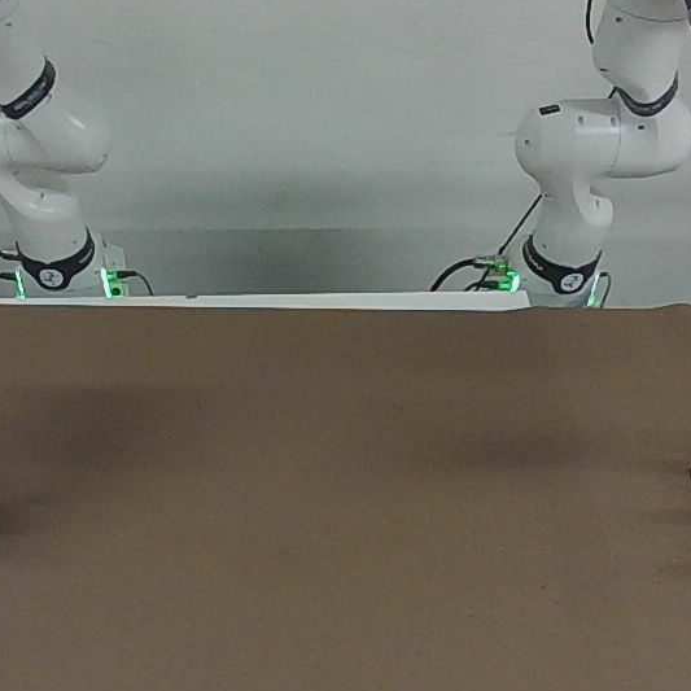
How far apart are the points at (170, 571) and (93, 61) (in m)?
1.101
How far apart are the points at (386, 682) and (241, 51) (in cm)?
124.2
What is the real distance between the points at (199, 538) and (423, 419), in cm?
36.0
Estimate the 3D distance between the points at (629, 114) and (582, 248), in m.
0.214
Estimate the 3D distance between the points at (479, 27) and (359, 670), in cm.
125.2
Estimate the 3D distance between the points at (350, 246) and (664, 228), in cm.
75.9
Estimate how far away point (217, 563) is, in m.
0.983
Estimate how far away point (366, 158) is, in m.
1.747
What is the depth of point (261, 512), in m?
1.026
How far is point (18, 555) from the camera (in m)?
0.985
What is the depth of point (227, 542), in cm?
100.0
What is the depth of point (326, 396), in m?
1.141
